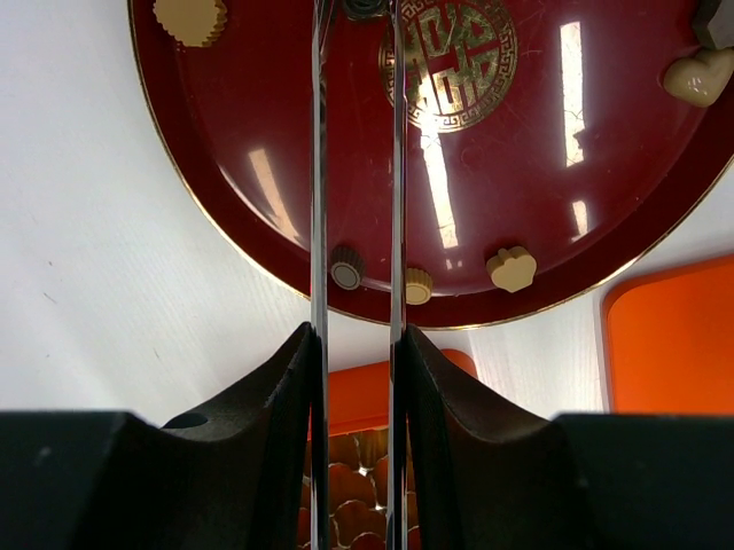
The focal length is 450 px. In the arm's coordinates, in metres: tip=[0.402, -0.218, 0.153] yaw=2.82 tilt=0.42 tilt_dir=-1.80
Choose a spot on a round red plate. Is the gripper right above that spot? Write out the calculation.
Round red plate: at (552, 146)
Where the gripper would land: (368, 208)
Gap right in the image ≈ 0.101 m
Gap up in the image ≈ 0.039 m
Image right, in the arm's axes = (cos(yaw), sin(yaw)) = (cos(2.82), sin(2.82)) = (-0.949, 0.316)
Image up, in the arm's axes = (-sin(yaw), cos(yaw)) = (-0.316, -0.949)
Move = gap right · image right + gap up · image up = 0.101 · (-0.949, 0.316) + 0.039 · (-0.316, -0.949) = (-0.108, -0.005) m
Target = tip + move = (0.402, -0.218) + (-0.108, -0.005) = (0.294, -0.223) m
Length of the move = √((-0.108)² + (-0.005)²) = 0.108 m
Lined up (within 0.02 m)? 0.108 ≥ 0.02, so no
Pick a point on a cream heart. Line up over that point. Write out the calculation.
Cream heart: at (696, 80)
Where the gripper would land: (368, 208)
Gap right in the image ≈ 0.160 m
Gap up in the image ≈ 0.073 m
Image right, in the arm's axes = (cos(yaw), sin(yaw)) = (cos(2.82), sin(2.82)) = (-0.949, 0.316)
Image up, in the arm's axes = (-sin(yaw), cos(yaw)) = (-0.316, -0.949)
Move = gap right · image right + gap up · image up = 0.160 · (-0.949, 0.316) + 0.073 · (-0.316, -0.949) = (-0.175, -0.019) m
Target = tip + move = (0.402, -0.218) + (-0.175, -0.019) = (0.227, -0.237) m
Length of the move = √((-0.175)² + (-0.019)²) = 0.176 m
Already lined up (within 0.02 m)? 0.176 ≥ 0.02, so no
